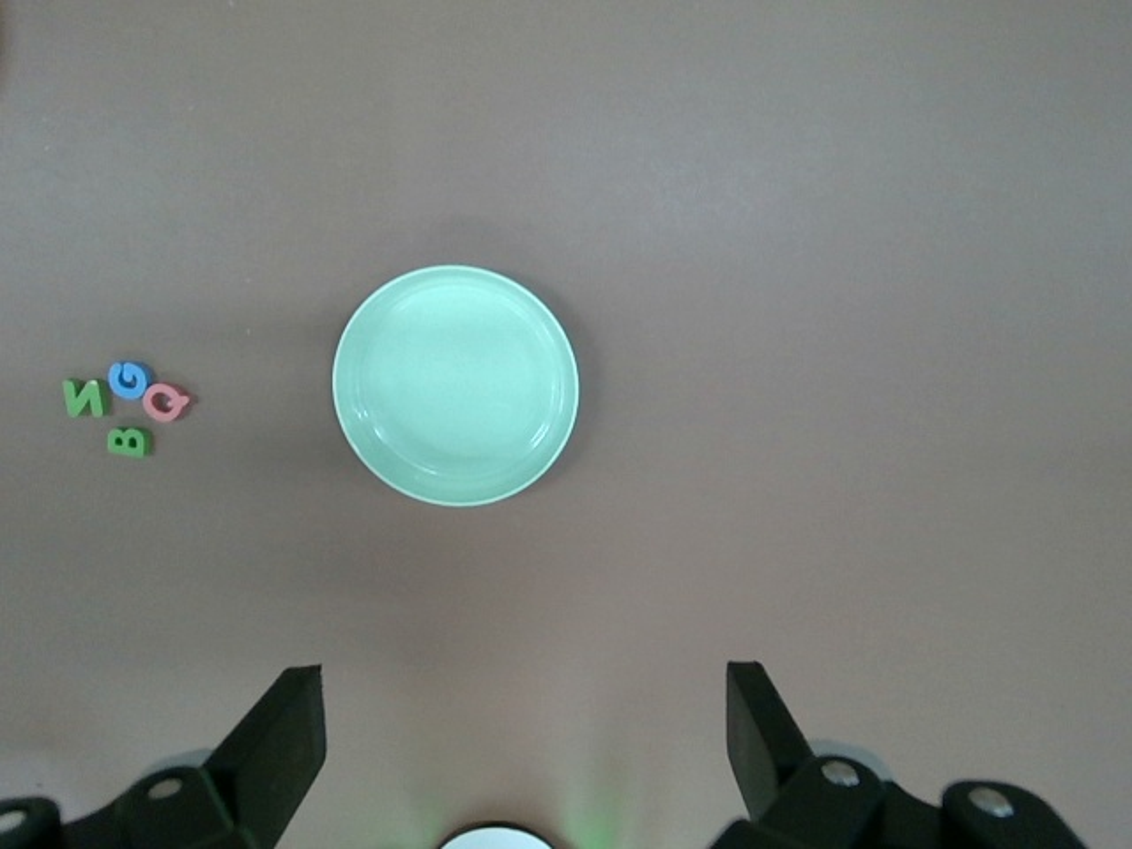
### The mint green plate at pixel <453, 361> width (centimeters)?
That'd be about 19.8 cm.

